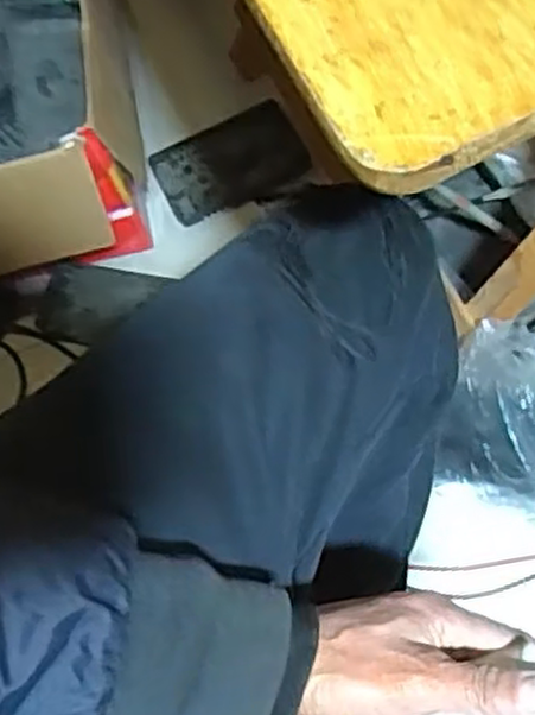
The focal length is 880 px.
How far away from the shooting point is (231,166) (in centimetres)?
103.1

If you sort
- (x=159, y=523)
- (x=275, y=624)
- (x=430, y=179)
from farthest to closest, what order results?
(x=159, y=523) > (x=275, y=624) > (x=430, y=179)

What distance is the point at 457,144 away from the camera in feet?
1.058

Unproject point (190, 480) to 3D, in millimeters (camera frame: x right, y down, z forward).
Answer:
(-37, 61, 436)

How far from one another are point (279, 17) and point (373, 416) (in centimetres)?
21.8

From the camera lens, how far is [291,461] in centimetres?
45.7

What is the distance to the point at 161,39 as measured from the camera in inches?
44.83

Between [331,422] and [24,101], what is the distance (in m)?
0.575

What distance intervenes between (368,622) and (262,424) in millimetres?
116

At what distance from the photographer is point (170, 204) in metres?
0.976

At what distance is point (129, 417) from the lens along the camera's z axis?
0.434 metres

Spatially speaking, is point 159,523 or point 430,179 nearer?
point 430,179

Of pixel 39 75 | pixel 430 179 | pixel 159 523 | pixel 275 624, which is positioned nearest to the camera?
pixel 430 179

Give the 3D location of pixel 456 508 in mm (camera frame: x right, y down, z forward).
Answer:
(178, 143, 806)

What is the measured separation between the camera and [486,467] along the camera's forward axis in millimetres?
739

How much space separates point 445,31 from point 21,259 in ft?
1.950

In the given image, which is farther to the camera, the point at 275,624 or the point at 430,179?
the point at 275,624

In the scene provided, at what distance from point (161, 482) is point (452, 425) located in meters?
0.373

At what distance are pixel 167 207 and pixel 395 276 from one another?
0.543 m

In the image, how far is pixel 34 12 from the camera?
0.911m

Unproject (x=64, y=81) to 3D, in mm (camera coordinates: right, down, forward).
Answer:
(-197, -273, 923)

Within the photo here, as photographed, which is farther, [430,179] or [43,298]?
[43,298]

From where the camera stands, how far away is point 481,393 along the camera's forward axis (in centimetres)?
72.4
